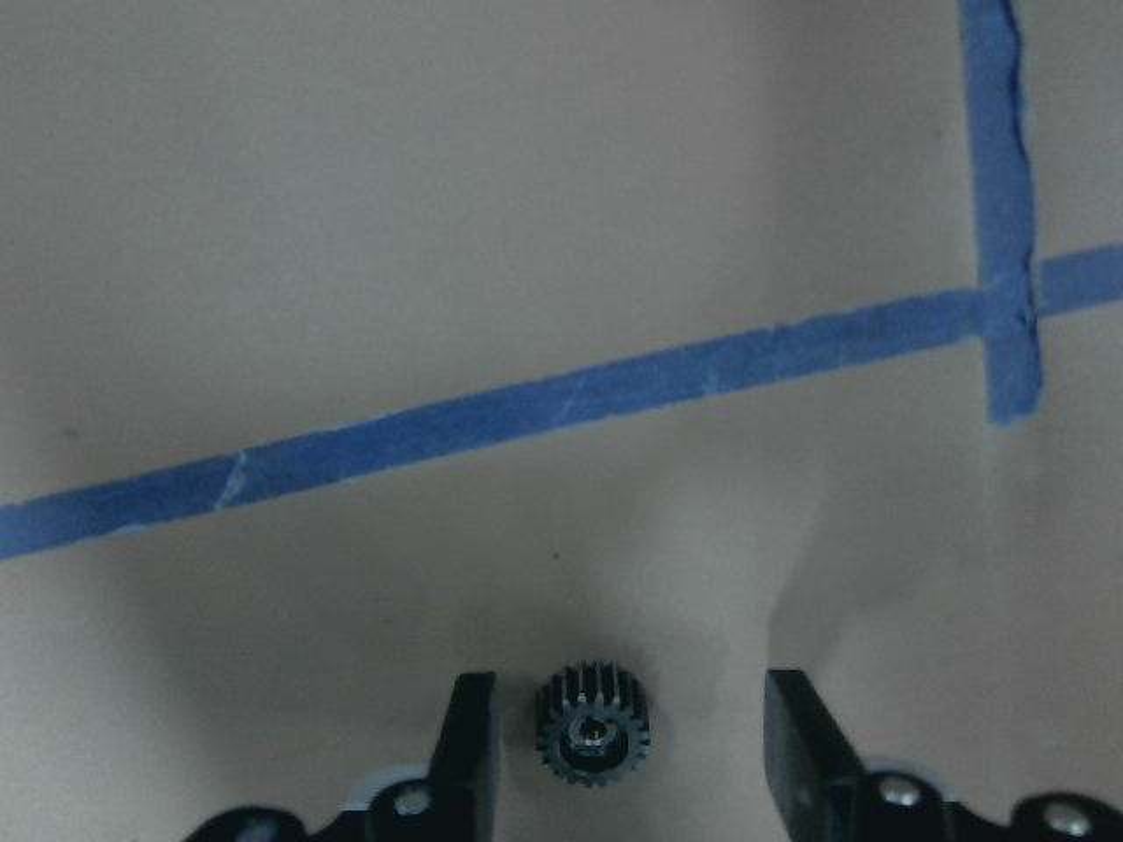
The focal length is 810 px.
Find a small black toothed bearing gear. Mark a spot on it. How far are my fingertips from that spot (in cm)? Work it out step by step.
Where the fingertips would meet: at (629, 716), depth ≈ 16.0 cm
Small black toothed bearing gear: at (593, 728), depth ≈ 16.1 cm
Forward = object depth − fingertip depth = 16.1 − 16.0 = 0.1 cm
Right of the fingertips ≈ -0.7 cm
Down from the fingertips ≈ 0.3 cm
Straight-line distance = √(forward² + right² + down²) = √(0.1² + (-0.7)² + 0.3²) = 0.8 cm
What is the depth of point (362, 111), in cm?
12.9
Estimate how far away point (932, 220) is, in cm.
13.5
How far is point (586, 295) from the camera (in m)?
0.138
